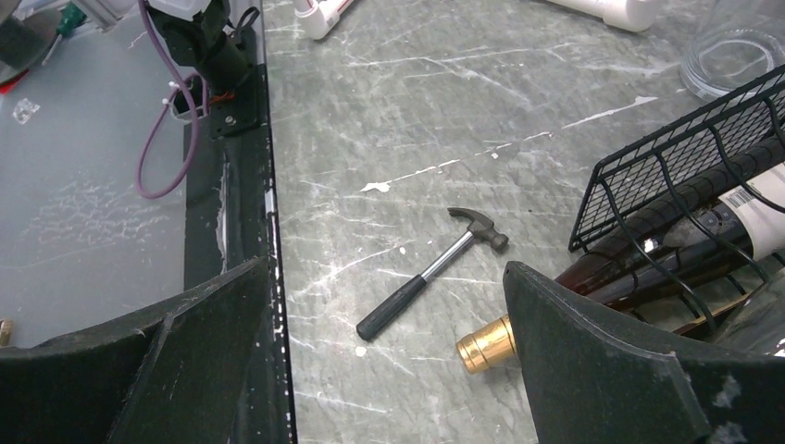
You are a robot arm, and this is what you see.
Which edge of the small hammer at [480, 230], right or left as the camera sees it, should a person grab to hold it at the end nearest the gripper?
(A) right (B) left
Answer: (B)
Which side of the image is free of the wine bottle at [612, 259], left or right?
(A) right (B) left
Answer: (B)
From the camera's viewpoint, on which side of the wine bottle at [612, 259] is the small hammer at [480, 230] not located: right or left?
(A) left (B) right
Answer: (B)
